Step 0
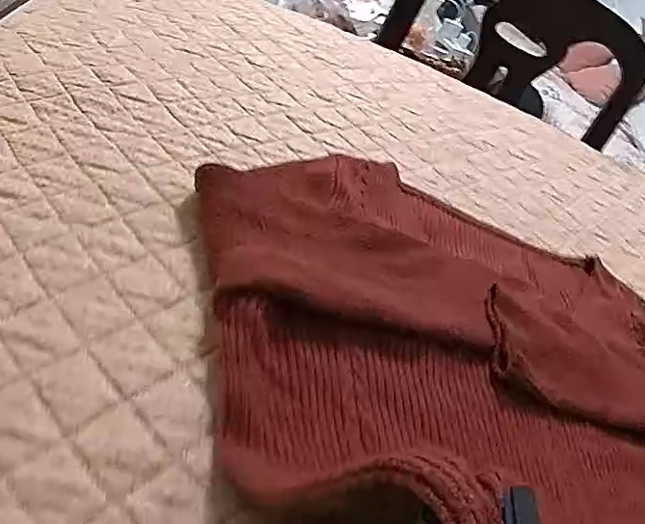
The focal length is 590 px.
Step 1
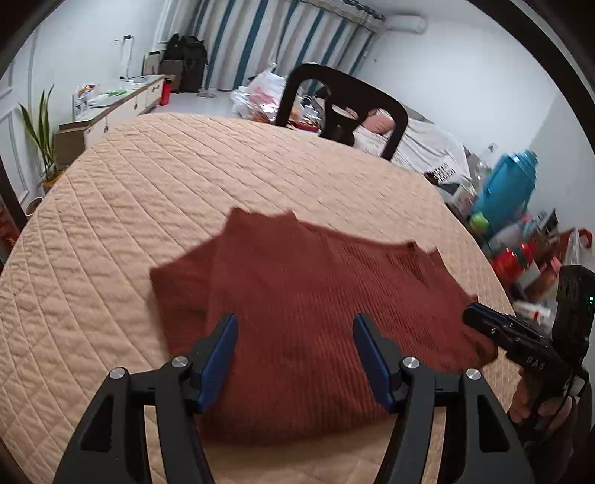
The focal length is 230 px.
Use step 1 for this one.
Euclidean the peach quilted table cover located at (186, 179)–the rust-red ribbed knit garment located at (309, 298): 8 inches
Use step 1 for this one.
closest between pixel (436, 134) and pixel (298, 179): Pixel (298, 179)
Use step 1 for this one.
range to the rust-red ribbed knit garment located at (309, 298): 7 inches
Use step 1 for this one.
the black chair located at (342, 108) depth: 22 inches
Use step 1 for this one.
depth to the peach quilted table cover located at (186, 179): 10 inches
